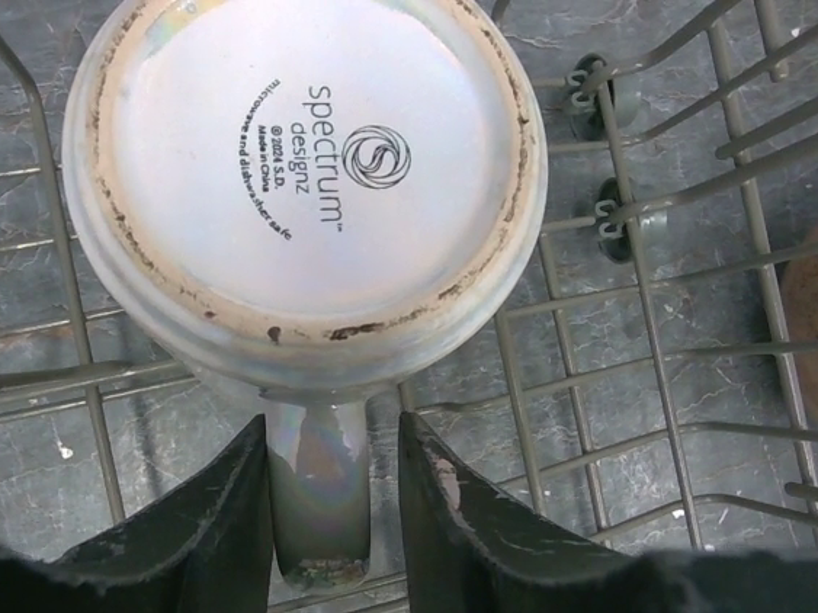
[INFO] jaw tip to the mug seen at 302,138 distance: 0.07 meters
